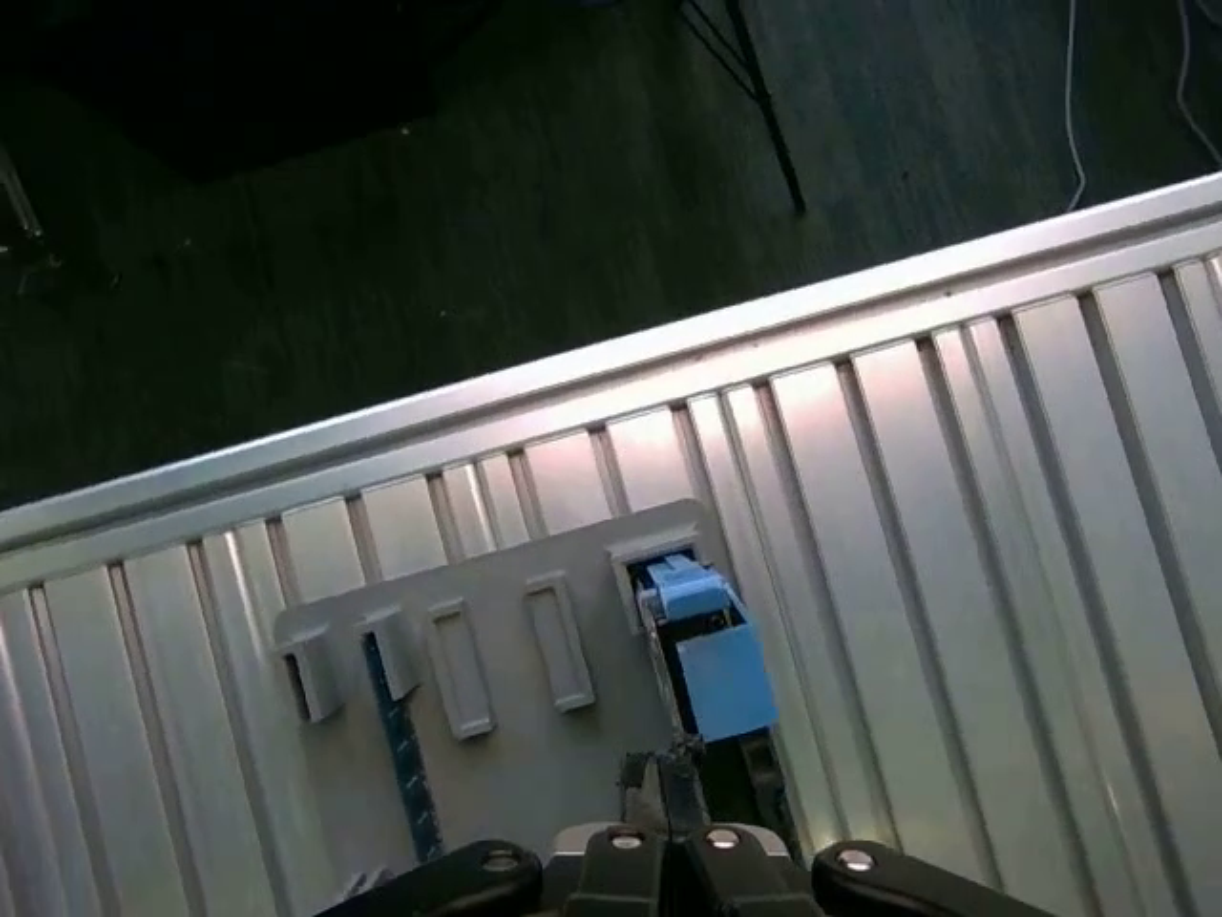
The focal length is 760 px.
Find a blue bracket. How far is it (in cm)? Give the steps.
Position in the image: (722, 660)
Opposite edges: (678, 656), (751, 629)
Apparent size = √((751 − 678)² + (656 − 629)²) = 78 px
Physical size ≈ 2.0 cm
Depth = focal length × physical size ÷ apparent size = 760 × 2.0 ÷ 78 = 19.5 cm
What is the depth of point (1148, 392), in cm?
35.0
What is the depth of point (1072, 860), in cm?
34.1
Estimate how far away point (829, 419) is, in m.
0.353
